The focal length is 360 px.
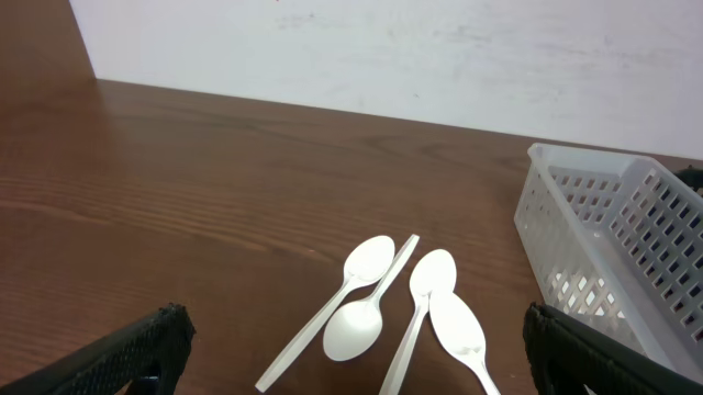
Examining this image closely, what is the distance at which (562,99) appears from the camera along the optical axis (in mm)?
547

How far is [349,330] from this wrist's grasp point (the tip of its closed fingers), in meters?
0.181

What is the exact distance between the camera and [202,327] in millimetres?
266

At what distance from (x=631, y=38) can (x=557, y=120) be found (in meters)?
0.137

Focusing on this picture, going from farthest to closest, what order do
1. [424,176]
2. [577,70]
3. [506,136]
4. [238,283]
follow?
[506,136], [577,70], [424,176], [238,283]

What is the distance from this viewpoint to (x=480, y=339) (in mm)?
267

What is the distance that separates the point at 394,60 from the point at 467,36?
110 mm

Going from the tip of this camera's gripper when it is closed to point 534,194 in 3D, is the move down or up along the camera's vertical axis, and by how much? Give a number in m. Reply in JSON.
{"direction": "up", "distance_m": 0.037}

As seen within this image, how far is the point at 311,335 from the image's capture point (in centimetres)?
26.7

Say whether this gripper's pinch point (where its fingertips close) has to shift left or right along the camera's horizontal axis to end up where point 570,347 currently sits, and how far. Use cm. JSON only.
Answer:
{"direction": "right", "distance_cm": 4.7}

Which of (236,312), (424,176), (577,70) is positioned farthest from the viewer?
(577,70)

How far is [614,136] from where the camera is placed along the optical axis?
56.8cm

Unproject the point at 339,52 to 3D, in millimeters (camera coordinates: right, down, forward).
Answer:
(-22, -229, 559)

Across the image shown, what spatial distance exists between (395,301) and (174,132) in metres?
0.402

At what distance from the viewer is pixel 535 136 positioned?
58.8 cm

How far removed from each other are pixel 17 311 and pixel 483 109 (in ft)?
1.978

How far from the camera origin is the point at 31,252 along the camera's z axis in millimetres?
311

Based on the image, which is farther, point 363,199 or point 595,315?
point 363,199

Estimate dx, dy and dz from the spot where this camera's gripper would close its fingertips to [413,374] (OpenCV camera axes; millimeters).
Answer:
(43, 91, 155)

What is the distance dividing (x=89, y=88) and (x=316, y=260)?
571mm

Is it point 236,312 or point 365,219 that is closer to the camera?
point 236,312

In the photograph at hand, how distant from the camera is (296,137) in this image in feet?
1.721

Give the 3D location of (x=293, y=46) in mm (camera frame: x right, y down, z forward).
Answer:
(-95, -240, 564)

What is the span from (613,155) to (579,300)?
0.177 metres

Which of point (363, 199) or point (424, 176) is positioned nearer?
point (363, 199)

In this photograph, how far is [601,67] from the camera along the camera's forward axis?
0.514m

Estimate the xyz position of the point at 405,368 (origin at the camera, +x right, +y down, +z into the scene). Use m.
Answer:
(0.037, 0.121, 0.252)
